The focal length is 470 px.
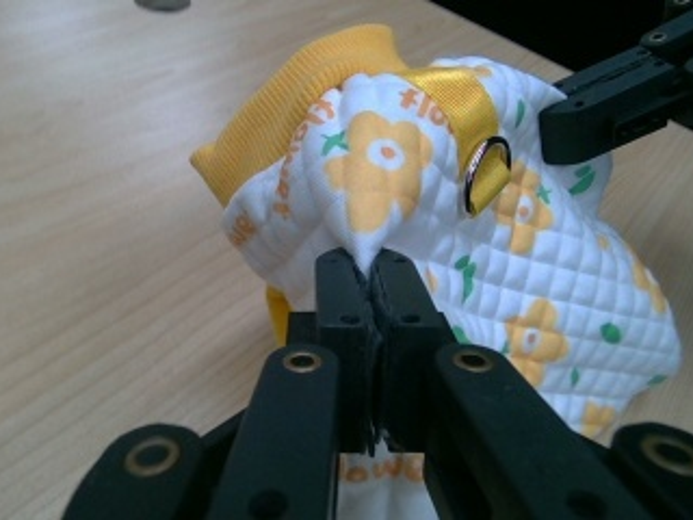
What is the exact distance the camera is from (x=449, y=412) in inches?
2.58

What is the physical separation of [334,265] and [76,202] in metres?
0.204

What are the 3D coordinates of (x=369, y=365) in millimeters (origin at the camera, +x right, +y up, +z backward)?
(4, -18, -79)

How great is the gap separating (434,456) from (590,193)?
146 mm

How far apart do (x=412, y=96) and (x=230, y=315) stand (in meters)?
0.139

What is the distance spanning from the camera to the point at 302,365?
69 mm

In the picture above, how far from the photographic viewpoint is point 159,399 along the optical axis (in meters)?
0.185

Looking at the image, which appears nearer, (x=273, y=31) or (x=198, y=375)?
(x=198, y=375)

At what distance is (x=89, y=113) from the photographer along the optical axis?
0.287 meters

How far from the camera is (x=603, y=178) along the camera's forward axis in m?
0.186

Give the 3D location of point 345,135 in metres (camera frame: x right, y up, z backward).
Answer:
(0.000, 0.030, -0.112)

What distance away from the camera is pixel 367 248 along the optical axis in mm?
102

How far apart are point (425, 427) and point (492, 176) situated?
0.081 metres

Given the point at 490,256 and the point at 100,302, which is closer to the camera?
the point at 490,256

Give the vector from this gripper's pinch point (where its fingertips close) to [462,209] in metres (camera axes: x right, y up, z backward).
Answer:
(0.030, 0.021, -0.020)

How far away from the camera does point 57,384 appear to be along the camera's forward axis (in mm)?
179

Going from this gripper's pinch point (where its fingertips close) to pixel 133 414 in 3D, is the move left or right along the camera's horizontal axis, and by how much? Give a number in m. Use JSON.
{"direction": "left", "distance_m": 0.086}

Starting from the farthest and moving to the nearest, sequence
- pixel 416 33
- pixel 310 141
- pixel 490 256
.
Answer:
pixel 416 33 → pixel 490 256 → pixel 310 141

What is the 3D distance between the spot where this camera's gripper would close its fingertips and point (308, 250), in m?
0.020

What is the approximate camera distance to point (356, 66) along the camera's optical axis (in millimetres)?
132

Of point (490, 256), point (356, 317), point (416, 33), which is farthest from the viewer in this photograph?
point (416, 33)

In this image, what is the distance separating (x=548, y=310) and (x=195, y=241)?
16.8cm

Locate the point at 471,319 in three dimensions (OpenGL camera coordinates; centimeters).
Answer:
(3.7, -1.8, -14.5)

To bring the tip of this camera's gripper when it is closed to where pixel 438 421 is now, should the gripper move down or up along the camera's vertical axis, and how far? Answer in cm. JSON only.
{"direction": "down", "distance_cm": 1.9}

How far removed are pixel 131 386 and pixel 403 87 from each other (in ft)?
0.509

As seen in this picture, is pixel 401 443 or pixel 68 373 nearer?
pixel 401 443

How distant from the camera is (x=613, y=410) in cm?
19.2
